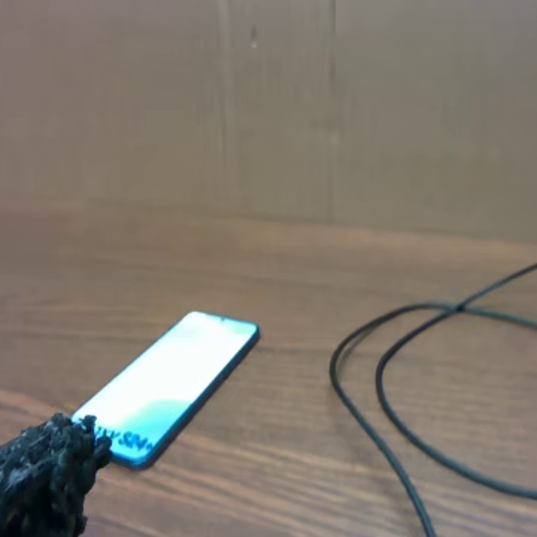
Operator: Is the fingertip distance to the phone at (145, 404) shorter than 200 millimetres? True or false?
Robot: false
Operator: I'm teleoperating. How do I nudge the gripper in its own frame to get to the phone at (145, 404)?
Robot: 133 millimetres left, 160 millimetres down, 197 millimetres forward
